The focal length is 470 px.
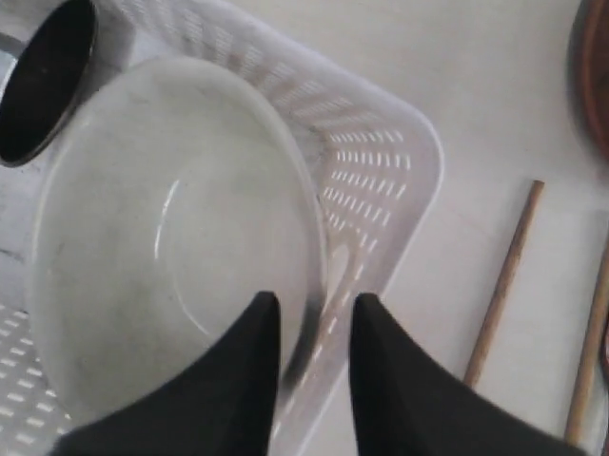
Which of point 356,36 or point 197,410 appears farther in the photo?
point 356,36

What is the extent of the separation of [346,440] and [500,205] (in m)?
0.144

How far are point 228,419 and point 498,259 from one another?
21.2 cm

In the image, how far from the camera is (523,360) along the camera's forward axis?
0.253 metres

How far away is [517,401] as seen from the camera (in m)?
0.257

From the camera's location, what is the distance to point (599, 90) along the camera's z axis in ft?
0.749

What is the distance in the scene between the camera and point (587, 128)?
0.237 meters

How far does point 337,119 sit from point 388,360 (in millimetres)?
148

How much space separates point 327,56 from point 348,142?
0.128 ft

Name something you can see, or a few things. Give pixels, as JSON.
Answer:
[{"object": "bowl", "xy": [171, 238]}]

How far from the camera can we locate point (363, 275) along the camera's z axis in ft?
0.760

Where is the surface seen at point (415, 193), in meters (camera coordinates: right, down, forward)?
(0.054, -0.008, 0.228)

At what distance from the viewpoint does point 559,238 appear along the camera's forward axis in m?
0.246

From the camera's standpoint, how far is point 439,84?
8.70 inches

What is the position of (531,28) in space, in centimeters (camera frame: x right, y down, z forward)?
(10.8, -8.6, 22.4)

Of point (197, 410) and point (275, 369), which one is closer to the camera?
point (197, 410)

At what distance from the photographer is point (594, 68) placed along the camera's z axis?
22.6cm
